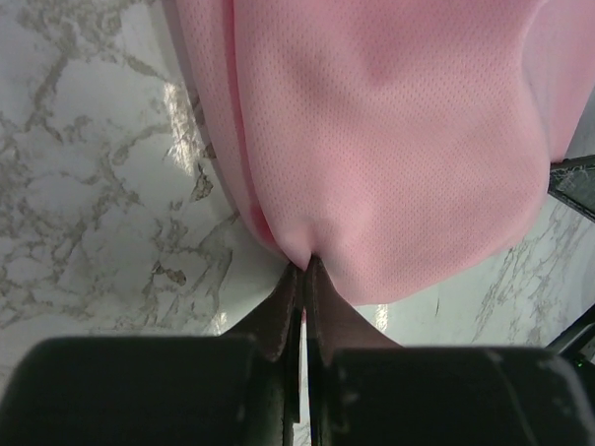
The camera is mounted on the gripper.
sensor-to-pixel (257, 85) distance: 10.1 centimeters.
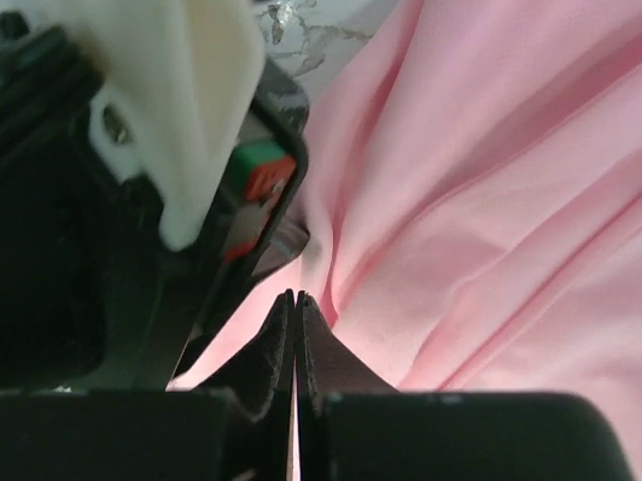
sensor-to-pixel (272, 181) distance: 6.7 centimeters.
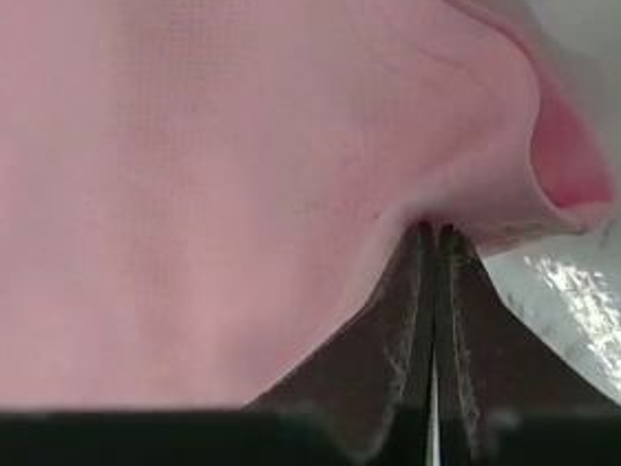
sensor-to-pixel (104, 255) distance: 20.3 centimeters.
